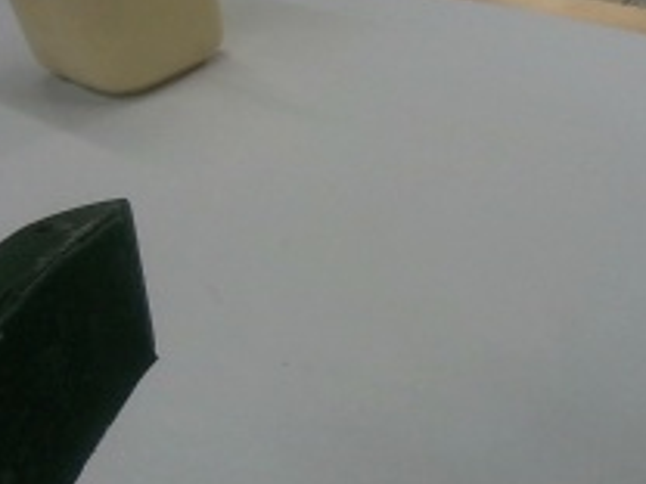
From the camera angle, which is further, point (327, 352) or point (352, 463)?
point (327, 352)

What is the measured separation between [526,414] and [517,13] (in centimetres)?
31.8

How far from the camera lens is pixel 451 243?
24.7 cm

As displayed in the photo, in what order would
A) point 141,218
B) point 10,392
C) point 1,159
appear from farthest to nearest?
point 1,159 > point 141,218 > point 10,392

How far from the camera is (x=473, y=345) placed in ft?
0.680

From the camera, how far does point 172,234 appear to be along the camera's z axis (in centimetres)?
27.3

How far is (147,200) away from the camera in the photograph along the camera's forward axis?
29.4cm

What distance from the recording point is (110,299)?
8.7cm

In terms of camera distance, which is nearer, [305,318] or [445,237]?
[305,318]

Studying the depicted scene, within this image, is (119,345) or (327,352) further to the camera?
(327,352)

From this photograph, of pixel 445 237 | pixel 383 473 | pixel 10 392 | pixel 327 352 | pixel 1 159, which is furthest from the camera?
pixel 1 159

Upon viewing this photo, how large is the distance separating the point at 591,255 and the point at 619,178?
5.5cm

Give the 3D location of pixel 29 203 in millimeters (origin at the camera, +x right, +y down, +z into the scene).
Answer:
(-119, -16, 301)

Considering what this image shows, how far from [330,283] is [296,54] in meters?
0.205

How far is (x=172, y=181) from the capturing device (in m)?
0.304

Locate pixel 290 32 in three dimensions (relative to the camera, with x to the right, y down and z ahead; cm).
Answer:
(-1.9, -13.0, 42.7)

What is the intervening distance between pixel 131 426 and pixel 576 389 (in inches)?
5.03

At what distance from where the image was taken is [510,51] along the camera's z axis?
37.8 centimetres

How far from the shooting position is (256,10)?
0.461 meters

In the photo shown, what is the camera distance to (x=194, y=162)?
315 mm

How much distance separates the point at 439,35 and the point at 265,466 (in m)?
0.299

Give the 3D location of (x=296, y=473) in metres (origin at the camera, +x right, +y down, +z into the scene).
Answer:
(-0.006, 0.061, 0.182)

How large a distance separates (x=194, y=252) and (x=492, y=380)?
0.403 ft
